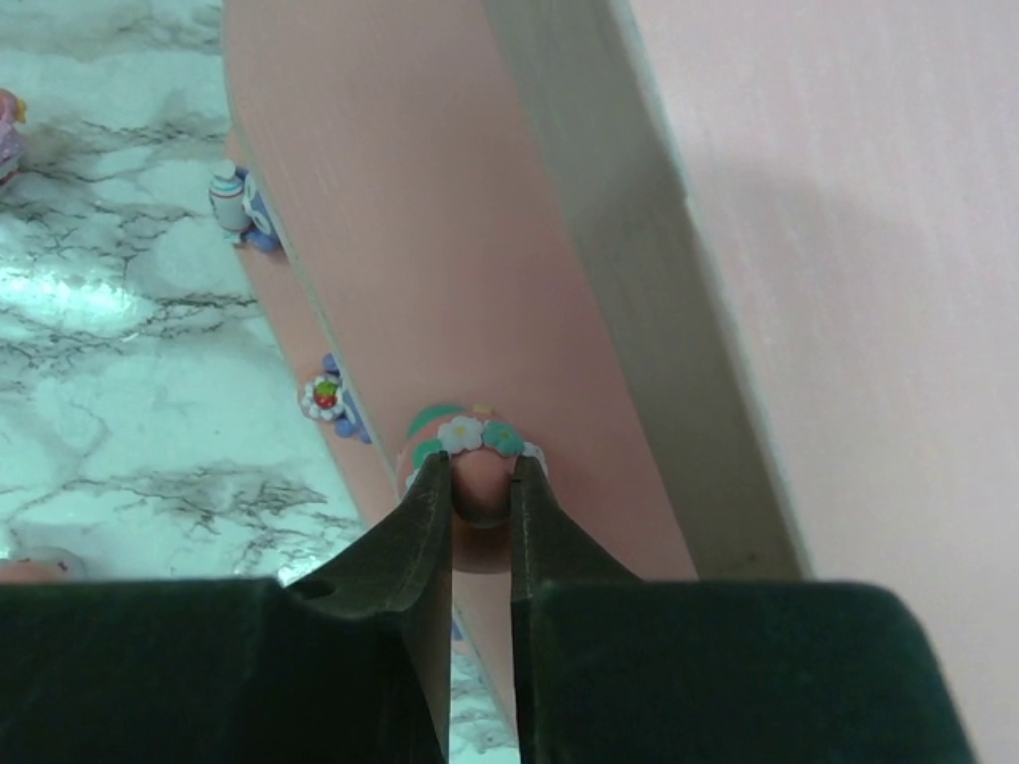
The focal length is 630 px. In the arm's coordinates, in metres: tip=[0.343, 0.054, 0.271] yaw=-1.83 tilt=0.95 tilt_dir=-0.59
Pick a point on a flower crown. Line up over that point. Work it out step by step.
Flower crown: pixel (478, 433)
Going straight down, the gripper lands at: (488, 467)
Error right in the picture ≈ 0.000 m
Error up in the picture ≈ 0.007 m
Picture right, in the arm's axes = (cos(yaw), sin(yaw)) = (cos(-1.83), sin(-1.83)) = (-0.256, -0.967)
Picture up, in the arm's axes = (-sin(yaw), cos(yaw)) = (0.967, -0.256)
Move = error right × picture right + error up × picture up = 0.000 × (-0.256, -0.967) + 0.007 × (0.967, -0.256) = (0.007, -0.002) m
New position = tip + move = (0.343, 0.054) + (0.007, -0.002) = (0.350, 0.052) m
Length of the move = √(0.007² + (-0.002)²) = 0.007 m
Already lined up (within 0.02 m)? 0.007 < 0.02, so yes
